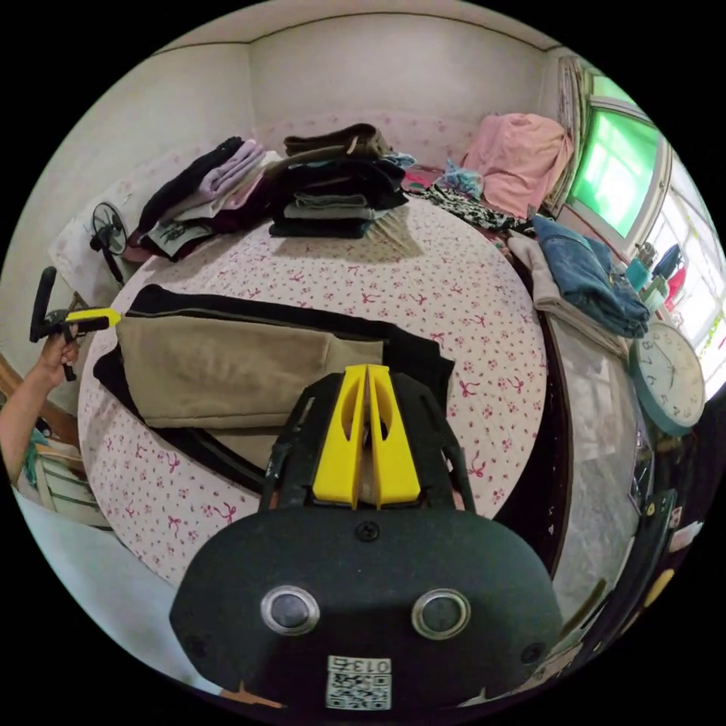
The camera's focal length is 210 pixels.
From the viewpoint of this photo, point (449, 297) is 0.335 meters away.
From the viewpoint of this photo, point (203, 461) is 0.185 meters away.
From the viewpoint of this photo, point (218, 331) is 0.220 meters away.
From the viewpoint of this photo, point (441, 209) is 0.564 meters away.
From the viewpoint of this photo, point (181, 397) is 0.195 meters away.
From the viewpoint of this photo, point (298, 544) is 0.040 meters away.
